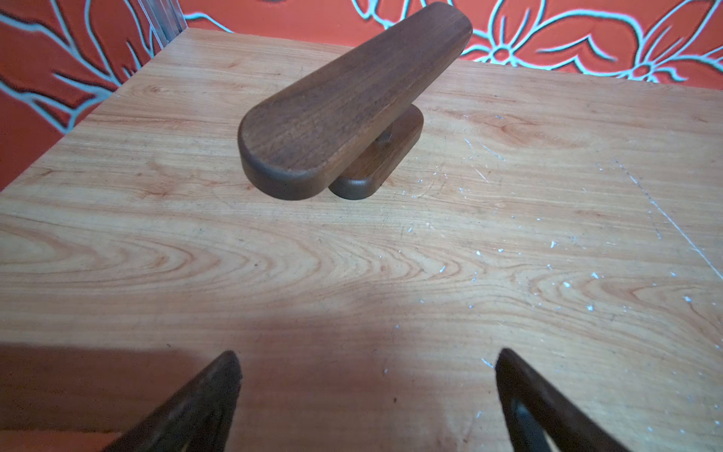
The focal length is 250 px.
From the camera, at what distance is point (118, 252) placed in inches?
6.62

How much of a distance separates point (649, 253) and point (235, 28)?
531 millimetres

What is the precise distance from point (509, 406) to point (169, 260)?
200mm

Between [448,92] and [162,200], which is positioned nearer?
[162,200]

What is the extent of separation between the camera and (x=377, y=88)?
0.519 feet

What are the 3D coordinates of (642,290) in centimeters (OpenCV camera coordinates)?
(19.8, 4.9, 18.1)

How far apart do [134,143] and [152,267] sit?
13.4 cm

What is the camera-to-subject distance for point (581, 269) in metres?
0.187

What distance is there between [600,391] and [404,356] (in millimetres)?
112

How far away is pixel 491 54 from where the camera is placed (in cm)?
37.7

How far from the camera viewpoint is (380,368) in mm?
142

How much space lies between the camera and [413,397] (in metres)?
0.135

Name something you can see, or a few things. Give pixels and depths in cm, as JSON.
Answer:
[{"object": "stand", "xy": [343, 106], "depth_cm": 14.3}]

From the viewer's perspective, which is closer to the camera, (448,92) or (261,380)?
(261,380)

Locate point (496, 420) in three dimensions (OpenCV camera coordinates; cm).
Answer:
(6.8, 9.9, 13.2)

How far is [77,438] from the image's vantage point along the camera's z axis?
4.59 inches

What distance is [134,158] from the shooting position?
217 mm
